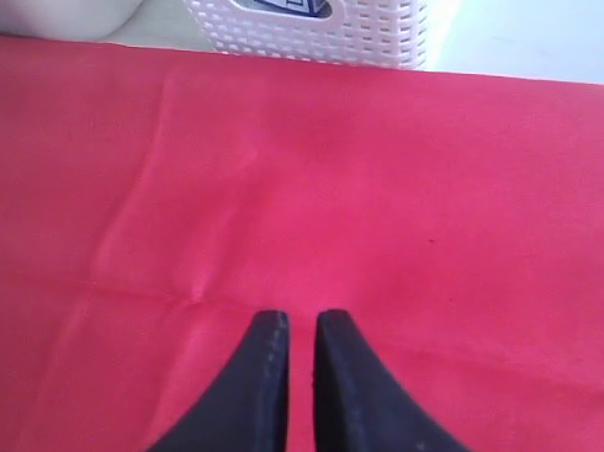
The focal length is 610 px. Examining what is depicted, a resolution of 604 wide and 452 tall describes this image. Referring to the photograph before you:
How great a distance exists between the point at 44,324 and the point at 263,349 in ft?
0.72

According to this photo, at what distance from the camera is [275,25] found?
0.29m

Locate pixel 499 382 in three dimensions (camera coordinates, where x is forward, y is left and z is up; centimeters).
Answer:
(23.5, -7.4, -5.9)

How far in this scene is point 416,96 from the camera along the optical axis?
295mm

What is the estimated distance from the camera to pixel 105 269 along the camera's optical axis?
0.957ft

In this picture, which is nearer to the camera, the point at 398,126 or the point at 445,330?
the point at 445,330

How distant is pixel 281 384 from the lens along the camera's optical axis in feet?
0.32

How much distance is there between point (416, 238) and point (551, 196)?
6.0 cm

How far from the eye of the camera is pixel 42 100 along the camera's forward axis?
13.70 inches

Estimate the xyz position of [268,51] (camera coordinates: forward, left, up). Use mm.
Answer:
(318, 18, 93)

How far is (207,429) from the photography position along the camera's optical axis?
0.08 m

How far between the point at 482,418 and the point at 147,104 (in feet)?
0.75

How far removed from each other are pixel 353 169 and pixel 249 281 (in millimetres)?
72

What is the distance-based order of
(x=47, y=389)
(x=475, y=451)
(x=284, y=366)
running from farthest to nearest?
(x=47, y=389), (x=475, y=451), (x=284, y=366)

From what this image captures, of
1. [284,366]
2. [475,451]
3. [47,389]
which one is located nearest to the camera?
[284,366]

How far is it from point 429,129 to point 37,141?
213 millimetres

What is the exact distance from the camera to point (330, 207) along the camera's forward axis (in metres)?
0.28

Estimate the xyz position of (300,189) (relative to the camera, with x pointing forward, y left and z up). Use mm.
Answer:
(289, 1, 18)

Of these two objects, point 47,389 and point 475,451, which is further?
point 47,389

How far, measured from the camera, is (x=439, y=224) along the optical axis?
0.876 feet

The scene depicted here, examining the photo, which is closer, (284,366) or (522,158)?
(284,366)

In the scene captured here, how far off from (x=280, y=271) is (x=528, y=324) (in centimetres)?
10.4

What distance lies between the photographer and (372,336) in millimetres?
251
